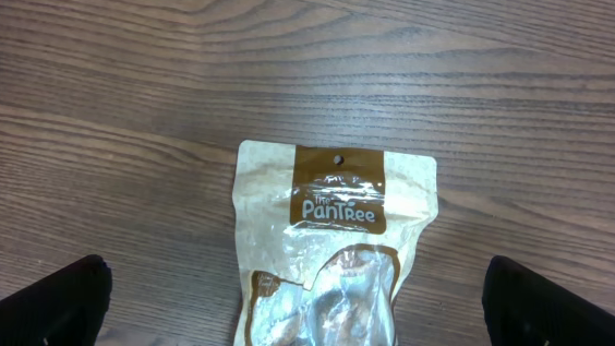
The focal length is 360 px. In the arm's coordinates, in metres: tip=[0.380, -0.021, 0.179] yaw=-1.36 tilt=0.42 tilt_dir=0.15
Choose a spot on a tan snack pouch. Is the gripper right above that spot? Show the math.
Tan snack pouch: at (336, 204)
Spot straight below the gripper: (285, 189)
Offset right in the image ≈ 0.038 m
Offset up in the image ≈ -0.011 m
Image right, in the arm's axes = (cos(yaw), sin(yaw)) = (cos(-1.36), sin(-1.36)) = (0.209, -0.978)
Image up, in the arm's axes = (-sin(yaw), cos(yaw)) = (0.978, 0.209)
Move = offset right × image right + offset up × image up = 0.038 × (0.209, -0.978) + (-0.011) × (0.978, 0.209) = (-0.003, -0.039) m
Target = tip + move = (0.380, -0.021) + (-0.003, -0.039) = (0.377, -0.060) m
Length of the move = √((-0.003)² + (-0.039)²) = 0.039 m
Lined up (within 0.02 m)? 0.039 ≥ 0.02, so no
